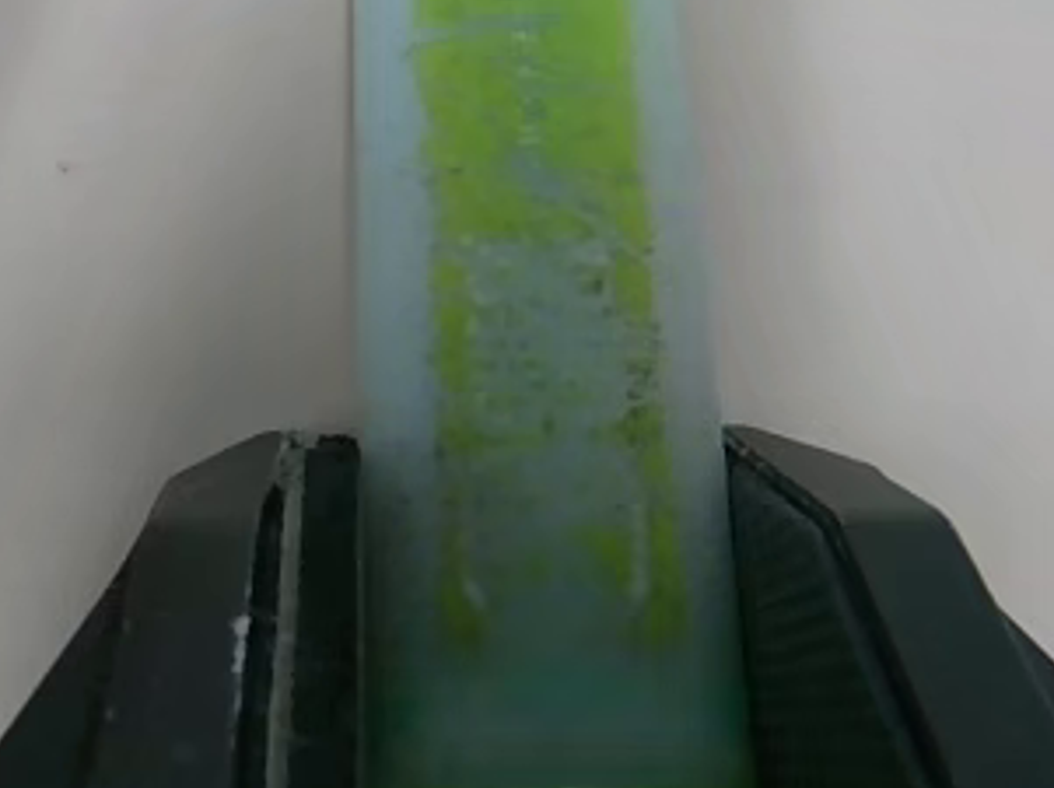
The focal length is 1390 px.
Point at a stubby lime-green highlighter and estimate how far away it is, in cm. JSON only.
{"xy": [527, 376], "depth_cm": 8.8}
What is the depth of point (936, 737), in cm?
6.3
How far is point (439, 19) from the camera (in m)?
0.098
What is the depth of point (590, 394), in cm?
8.8
